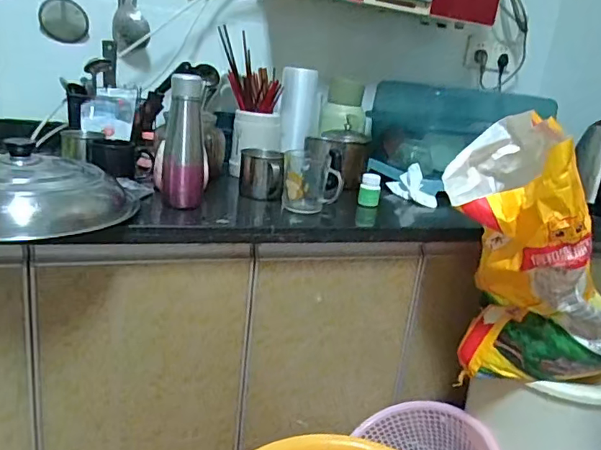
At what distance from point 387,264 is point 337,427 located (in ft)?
1.205

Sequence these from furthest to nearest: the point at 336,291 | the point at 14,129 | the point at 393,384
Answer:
the point at 14,129
the point at 393,384
the point at 336,291

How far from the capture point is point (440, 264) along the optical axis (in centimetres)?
107.8

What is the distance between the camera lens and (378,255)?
975 mm

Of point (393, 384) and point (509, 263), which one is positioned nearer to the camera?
point (509, 263)

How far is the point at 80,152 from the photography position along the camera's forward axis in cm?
103.3

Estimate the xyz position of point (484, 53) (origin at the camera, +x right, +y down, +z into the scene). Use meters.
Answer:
(0.537, -0.500, 1.469)

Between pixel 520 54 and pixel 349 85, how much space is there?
570 mm

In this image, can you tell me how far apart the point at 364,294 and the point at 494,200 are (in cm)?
32.9

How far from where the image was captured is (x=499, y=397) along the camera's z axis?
1017 mm

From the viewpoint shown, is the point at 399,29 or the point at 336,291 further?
the point at 399,29

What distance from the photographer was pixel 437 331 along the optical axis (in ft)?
3.652

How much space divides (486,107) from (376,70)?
31.5 cm

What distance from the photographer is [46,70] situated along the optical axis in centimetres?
123.7

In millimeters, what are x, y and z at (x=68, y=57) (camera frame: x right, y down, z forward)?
(-542, -393, 1234)

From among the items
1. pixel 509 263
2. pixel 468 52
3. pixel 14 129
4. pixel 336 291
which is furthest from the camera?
pixel 468 52

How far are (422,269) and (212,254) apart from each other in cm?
42.2

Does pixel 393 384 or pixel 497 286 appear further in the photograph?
pixel 393 384

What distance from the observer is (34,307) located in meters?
0.804

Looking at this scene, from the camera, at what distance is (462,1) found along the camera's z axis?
1.741 metres

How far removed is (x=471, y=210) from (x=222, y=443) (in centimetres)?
64.3

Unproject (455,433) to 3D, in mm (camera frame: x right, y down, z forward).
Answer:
(313, 419, 1017)

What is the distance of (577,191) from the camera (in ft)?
2.303
